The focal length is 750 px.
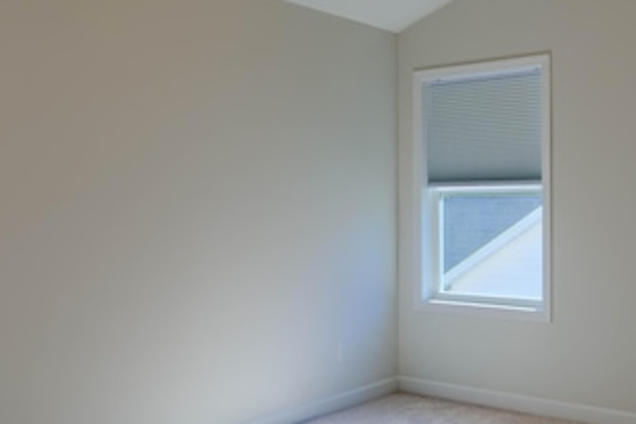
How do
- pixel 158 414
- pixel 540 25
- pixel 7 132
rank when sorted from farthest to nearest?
pixel 540 25 > pixel 158 414 > pixel 7 132

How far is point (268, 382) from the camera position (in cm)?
412

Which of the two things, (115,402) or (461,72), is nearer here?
(115,402)

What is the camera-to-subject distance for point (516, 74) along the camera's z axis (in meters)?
4.46

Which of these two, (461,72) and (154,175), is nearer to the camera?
(154,175)

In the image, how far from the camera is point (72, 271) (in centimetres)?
328

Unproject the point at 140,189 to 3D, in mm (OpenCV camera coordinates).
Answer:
(-814, -105, 3516)

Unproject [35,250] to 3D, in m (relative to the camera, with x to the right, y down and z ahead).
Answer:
(-1.15, 0.16, 3.17)

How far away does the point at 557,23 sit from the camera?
423 cm

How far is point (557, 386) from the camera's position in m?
4.25

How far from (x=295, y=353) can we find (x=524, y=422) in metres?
1.36

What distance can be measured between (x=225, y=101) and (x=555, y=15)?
1969 mm

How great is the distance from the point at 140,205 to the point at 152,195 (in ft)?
0.27

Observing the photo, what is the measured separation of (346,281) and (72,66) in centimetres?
210

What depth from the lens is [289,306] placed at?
13.9 ft

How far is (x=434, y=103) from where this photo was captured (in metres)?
4.87

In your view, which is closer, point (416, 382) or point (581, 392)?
point (581, 392)

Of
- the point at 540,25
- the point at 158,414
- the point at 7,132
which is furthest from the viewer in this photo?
the point at 540,25

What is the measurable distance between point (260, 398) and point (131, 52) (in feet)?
6.28

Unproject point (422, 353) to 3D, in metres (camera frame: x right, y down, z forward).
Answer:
(0.69, 0.93, 4.88)

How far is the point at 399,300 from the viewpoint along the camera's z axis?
4.99 metres

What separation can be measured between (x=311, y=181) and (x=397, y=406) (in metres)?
1.49

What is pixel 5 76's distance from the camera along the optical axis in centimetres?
305
